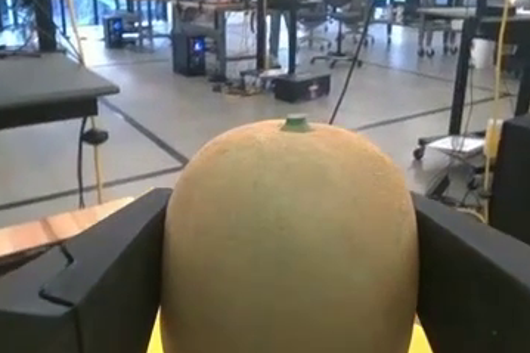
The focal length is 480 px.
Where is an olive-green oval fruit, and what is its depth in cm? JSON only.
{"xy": [291, 248], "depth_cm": 8.1}
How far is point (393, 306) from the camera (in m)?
0.08
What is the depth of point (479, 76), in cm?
424.0
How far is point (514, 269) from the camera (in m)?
0.07
